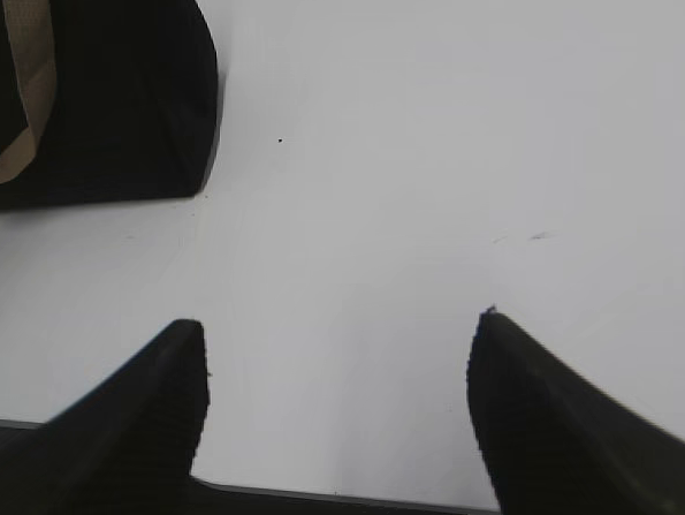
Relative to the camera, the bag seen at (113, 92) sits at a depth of 38 centimetres.
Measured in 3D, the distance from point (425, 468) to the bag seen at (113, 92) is 31 centimetres.
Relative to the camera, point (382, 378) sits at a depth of 35 centimetres.
